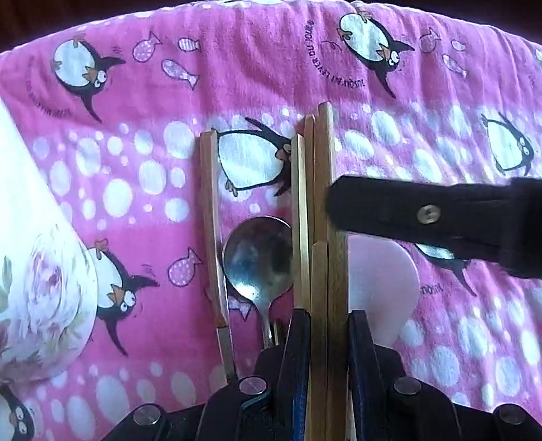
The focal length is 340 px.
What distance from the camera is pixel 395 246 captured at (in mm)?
170

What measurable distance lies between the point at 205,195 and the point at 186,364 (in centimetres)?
8.8

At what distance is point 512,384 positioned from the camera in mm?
144

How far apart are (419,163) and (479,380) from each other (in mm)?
140

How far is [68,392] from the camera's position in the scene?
0.461 ft

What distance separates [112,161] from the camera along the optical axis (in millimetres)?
195

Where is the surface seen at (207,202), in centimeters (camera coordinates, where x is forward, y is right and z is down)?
(18.2, -3.4, -1.0)

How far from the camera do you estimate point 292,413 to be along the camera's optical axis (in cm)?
7.1

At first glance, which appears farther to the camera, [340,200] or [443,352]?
[443,352]

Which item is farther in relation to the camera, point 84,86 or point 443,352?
point 84,86

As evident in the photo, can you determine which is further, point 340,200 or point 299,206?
point 299,206

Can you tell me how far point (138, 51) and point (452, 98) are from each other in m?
0.216

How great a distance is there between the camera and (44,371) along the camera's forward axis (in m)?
0.128

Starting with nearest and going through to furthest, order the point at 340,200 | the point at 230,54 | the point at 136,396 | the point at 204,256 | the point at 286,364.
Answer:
the point at 286,364 < the point at 340,200 < the point at 136,396 < the point at 204,256 < the point at 230,54

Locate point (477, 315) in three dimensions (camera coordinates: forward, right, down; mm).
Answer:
(165, 116, 54)

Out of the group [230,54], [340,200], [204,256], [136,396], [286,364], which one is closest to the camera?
[286,364]

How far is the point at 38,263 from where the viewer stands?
0.101m

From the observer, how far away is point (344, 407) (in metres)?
0.106

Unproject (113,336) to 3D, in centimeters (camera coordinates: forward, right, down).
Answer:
(15.6, -8.2, 5.7)

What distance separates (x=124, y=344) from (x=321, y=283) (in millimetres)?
104

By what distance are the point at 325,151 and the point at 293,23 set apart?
0.089 meters

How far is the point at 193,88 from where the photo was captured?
0.655 ft

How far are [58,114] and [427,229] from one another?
22.3cm
